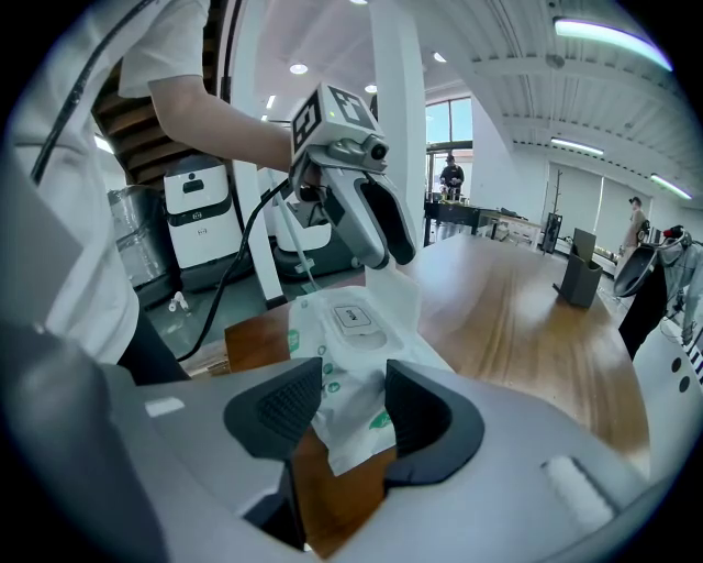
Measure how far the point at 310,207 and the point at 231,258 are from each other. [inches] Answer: about 56.8 in
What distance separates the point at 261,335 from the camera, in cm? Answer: about 20.0 cm
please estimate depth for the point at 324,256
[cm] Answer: about 123.7 cm
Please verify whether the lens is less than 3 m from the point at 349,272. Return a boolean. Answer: true
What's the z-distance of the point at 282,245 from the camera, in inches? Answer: about 47.2 in
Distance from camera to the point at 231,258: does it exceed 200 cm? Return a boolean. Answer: false
